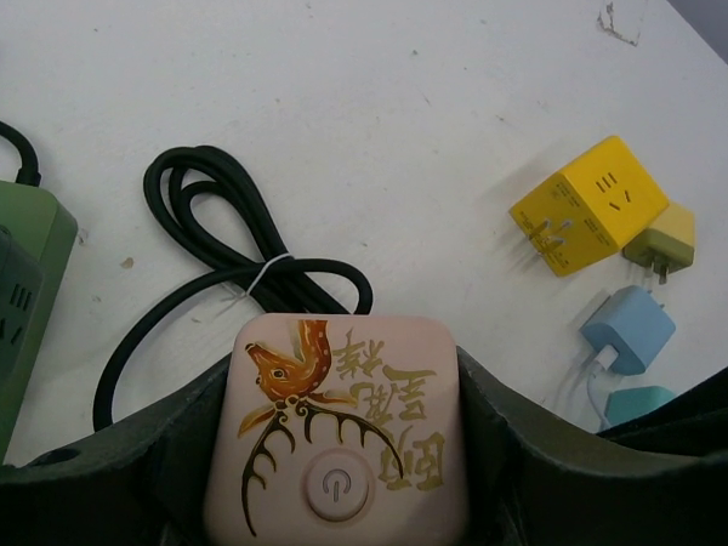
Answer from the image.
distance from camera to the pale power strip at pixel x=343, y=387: 4.0 in
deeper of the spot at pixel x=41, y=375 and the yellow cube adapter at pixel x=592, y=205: The yellow cube adapter at pixel x=592, y=205
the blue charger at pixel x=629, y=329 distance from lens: 11.4 in
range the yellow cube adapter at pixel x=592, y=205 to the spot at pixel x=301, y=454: 9.5 in
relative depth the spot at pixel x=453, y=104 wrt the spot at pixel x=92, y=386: 4.4 in
